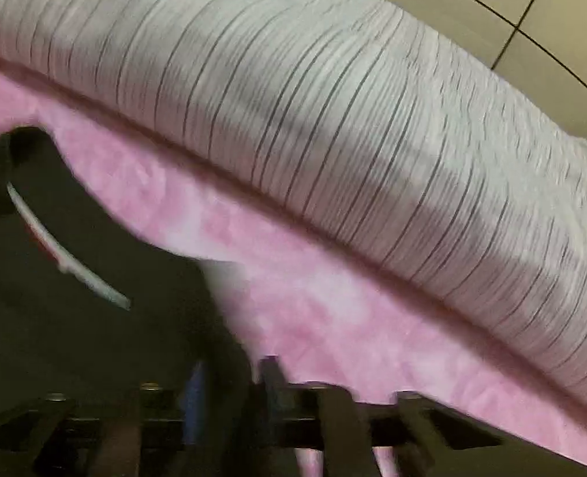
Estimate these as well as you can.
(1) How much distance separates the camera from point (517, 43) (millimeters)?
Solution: 1095mm
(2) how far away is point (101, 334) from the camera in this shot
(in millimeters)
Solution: 143mm
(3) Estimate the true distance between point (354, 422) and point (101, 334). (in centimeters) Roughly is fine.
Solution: 10cm
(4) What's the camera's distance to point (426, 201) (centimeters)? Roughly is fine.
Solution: 20cm
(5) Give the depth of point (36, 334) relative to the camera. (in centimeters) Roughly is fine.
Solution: 13cm
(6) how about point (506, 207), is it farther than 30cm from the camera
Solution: Nope
